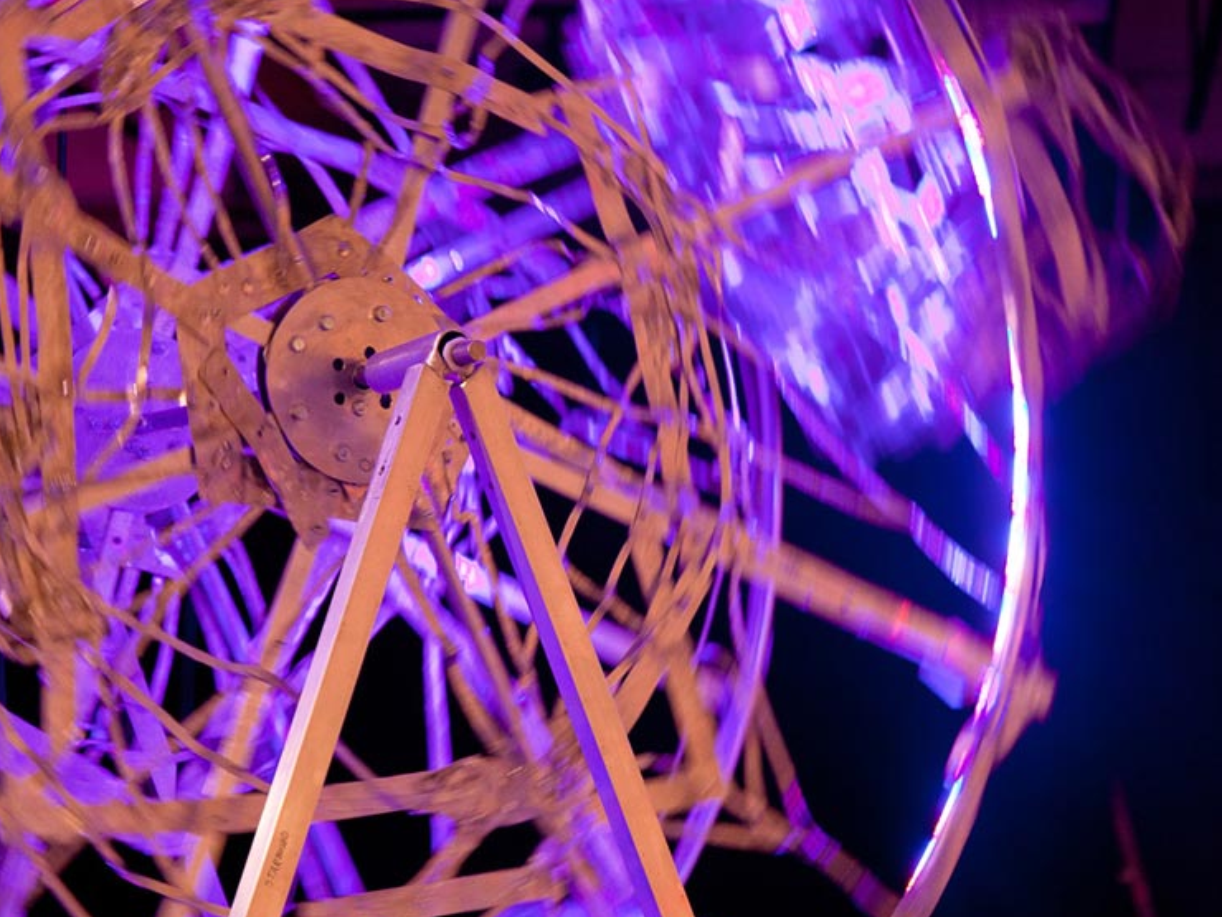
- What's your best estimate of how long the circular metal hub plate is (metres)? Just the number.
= 0.12
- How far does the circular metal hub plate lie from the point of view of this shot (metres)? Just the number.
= 1.64
